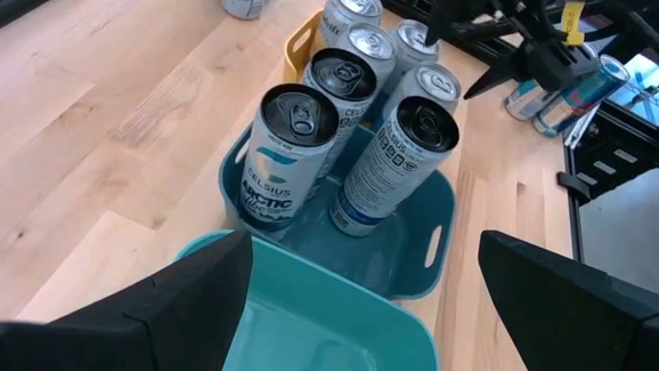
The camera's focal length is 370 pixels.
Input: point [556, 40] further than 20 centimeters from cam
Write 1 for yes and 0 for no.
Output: 1
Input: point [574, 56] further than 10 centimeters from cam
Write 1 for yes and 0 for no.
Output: 1
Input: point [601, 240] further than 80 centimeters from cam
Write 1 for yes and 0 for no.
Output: 1
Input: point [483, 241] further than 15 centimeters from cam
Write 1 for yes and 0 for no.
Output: 0
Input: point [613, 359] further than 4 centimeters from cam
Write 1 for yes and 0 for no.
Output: 1
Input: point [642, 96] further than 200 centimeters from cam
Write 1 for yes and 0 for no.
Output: 1
